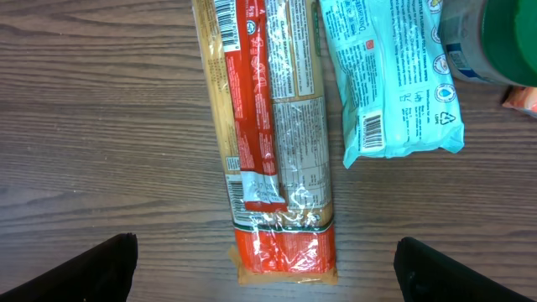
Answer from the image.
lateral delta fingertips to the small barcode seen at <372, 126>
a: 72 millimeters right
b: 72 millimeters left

a

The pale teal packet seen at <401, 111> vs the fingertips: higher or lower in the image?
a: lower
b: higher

b

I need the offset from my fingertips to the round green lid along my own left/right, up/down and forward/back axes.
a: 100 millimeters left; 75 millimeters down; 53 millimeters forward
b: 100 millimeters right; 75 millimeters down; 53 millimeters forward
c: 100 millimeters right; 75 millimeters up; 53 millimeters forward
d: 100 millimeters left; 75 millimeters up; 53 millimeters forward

c

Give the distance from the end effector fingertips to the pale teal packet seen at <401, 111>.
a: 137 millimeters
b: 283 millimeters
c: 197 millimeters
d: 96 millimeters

a

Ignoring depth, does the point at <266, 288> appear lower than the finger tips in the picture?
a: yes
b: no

a

